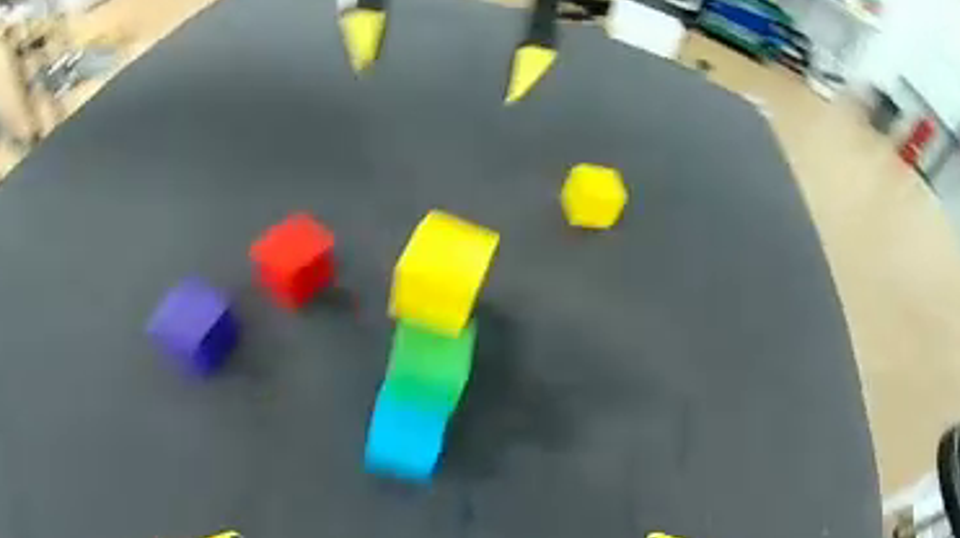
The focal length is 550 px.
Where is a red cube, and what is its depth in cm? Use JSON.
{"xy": [296, 252], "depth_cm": 26.7}
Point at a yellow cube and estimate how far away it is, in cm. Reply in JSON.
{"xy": [443, 259], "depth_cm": 20.3}
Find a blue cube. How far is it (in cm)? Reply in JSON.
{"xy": [404, 435], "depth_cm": 22.7}
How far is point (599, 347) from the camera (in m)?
0.313
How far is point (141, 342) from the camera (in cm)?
25.1
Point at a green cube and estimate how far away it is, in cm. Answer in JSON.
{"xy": [428, 371], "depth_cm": 21.1}
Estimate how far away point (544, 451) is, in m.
0.269
